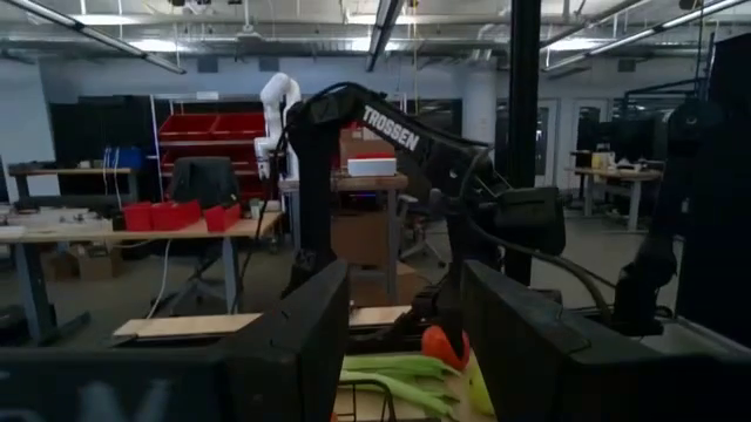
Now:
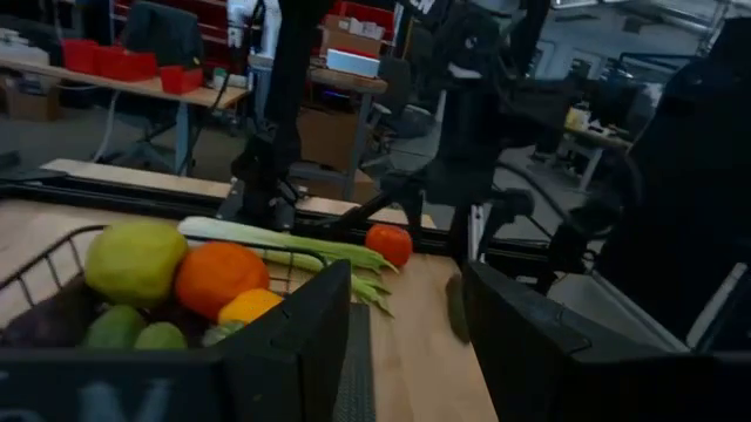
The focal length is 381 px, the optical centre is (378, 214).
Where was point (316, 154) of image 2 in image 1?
[355, 256]
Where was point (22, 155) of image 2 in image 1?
[92, 314]
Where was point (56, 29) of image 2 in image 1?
[117, 198]
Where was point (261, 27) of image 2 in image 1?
[284, 153]
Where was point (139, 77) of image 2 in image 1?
[187, 224]
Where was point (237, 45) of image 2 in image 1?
[267, 175]
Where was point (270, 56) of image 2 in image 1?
[296, 179]
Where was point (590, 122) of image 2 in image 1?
[618, 162]
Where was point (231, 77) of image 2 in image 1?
[266, 205]
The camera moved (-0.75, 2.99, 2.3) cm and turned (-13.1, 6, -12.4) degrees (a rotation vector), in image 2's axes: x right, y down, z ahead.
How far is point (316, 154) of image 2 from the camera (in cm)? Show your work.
Match in image 1: (355, 256)
Lens distortion: small
Without the rotation = (355, 256) rotated by (13.1, -6, 12.4) degrees = (315, 159)
Disparity in y = 159 − 154 = 5 px, too small to triangulate
Depth ≈ 250.4 cm
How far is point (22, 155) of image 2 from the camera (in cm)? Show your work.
Match in image 1: (92, 314)
Lens distortion: small
Without the rotation = (92, 314) rotated by (13.1, -6, 12.4) degrees = (23, 158)
Disparity in y = 158 − 155 = 3 px, too small to triangulate
Depth ≈ 256.1 cm
